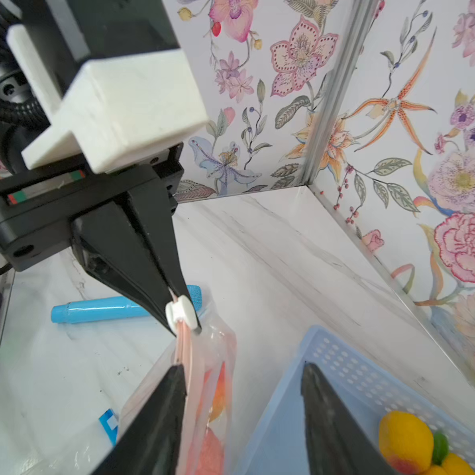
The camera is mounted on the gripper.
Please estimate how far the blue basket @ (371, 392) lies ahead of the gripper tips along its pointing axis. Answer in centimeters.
Roughly 18.9 cm.
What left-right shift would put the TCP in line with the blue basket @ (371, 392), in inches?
7.4 in to the right.
